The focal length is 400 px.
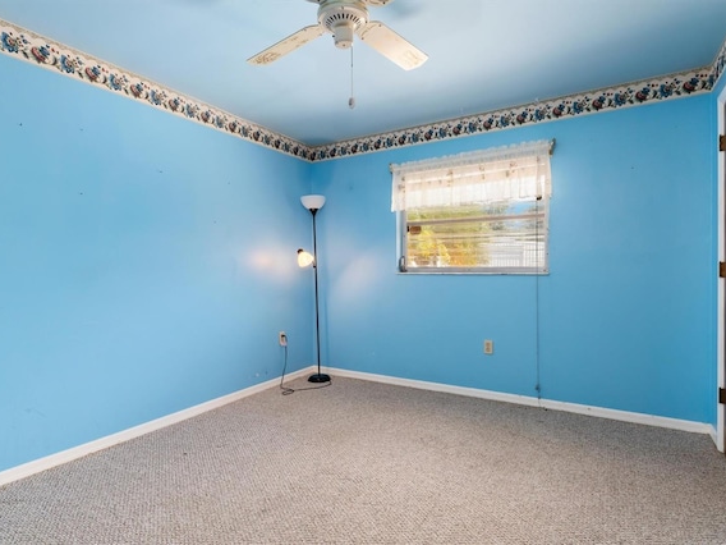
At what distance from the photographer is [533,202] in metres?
3.07

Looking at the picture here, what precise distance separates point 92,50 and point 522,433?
3.44 metres

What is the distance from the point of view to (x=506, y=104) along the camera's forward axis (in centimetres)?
306

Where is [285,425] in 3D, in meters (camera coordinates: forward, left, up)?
(2.79, 0.53, -1.05)

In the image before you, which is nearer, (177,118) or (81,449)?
(81,449)

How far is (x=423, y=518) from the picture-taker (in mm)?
1729

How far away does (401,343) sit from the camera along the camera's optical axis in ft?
12.1

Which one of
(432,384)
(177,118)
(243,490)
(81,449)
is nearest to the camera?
(243,490)

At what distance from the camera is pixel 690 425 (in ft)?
8.36

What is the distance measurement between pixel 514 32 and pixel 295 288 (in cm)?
277

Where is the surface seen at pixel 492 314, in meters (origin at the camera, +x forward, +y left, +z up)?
(3.24, -1.05, -0.34)

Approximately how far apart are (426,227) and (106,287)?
97.1 inches

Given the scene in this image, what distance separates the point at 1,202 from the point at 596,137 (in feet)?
11.8

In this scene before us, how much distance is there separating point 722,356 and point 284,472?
8.42ft

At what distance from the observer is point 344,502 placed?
1866 millimetres

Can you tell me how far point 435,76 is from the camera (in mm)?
2581

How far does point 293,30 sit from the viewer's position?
211cm

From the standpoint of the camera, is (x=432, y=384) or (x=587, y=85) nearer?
(x=587, y=85)

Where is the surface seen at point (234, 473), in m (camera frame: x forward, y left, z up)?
(2.15, 0.67, -1.06)

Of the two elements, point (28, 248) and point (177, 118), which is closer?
point (28, 248)

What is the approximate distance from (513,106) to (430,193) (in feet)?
3.04

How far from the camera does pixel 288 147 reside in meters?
3.87

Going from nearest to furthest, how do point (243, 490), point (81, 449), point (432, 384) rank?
point (243, 490) → point (81, 449) → point (432, 384)
